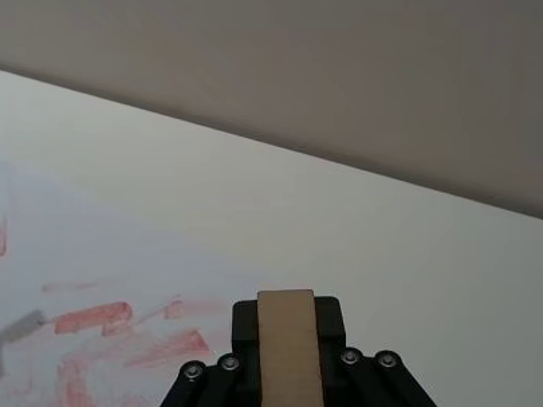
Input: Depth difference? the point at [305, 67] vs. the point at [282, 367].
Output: roughly 8.6 inches
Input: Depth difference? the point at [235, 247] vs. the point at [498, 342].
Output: roughly 2.0 inches
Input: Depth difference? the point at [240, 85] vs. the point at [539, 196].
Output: roughly 2.7 inches
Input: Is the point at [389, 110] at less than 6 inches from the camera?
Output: nope
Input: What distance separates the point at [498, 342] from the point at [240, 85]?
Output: roughly 10.1 inches
